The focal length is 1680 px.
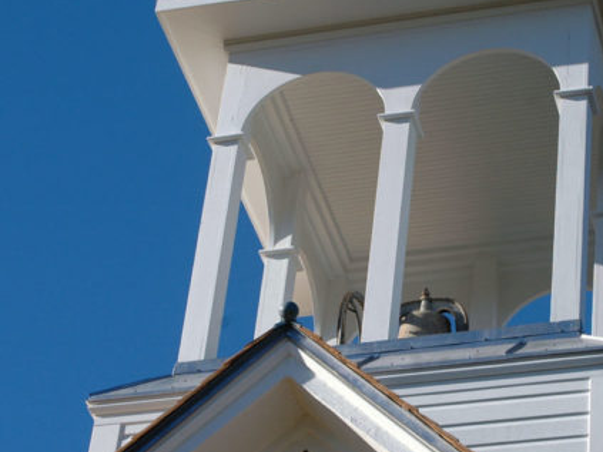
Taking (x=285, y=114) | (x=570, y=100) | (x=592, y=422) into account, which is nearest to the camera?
(x=592, y=422)

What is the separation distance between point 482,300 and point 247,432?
7.53 metres

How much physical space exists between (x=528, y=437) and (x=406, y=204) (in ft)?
7.92

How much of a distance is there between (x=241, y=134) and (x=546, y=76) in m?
2.83

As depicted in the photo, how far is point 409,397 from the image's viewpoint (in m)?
11.1

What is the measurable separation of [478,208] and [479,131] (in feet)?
3.43

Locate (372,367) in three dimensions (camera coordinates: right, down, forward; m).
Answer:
(0.48, 0.94, 11.26)

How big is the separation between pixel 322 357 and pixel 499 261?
8.09 m

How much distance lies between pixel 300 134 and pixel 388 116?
2281 millimetres

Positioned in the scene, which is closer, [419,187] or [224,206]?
[224,206]

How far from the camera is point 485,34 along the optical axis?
13.2m

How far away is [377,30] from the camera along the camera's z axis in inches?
533

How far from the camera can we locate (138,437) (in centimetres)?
786

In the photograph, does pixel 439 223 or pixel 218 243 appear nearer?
pixel 218 243

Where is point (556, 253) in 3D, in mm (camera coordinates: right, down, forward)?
(1772, 188, 11667)

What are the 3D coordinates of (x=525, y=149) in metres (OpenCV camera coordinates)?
(2.03, -0.70, 15.27)

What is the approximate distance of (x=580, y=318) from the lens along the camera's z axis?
11198mm

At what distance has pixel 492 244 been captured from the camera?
15.9 m

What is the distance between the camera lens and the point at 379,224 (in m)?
12.3

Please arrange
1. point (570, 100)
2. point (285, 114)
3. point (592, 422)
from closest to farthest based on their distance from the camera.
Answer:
point (592, 422)
point (570, 100)
point (285, 114)

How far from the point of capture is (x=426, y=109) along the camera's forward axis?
14851 mm

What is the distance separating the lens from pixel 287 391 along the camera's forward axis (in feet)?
26.9
